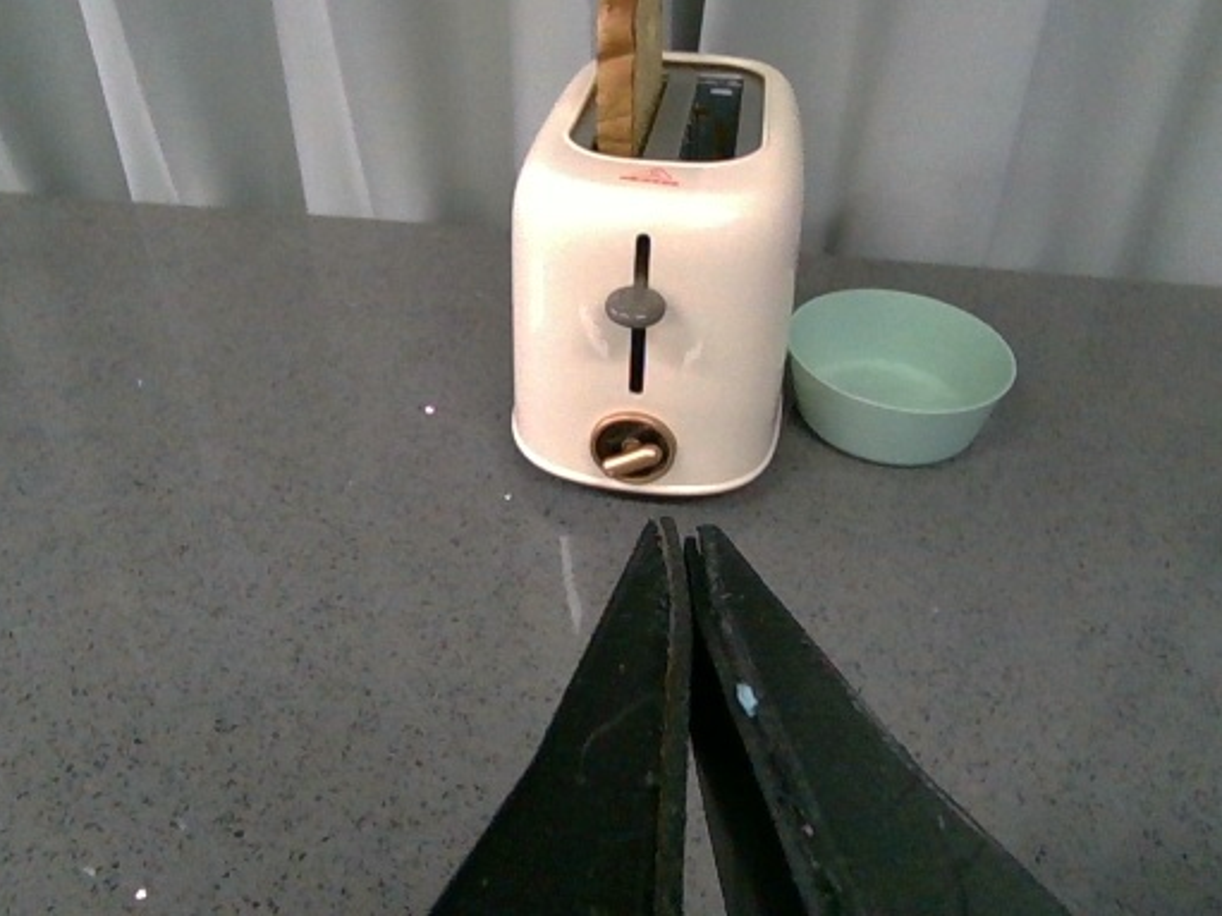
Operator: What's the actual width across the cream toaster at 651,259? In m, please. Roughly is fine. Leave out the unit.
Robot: 0.12
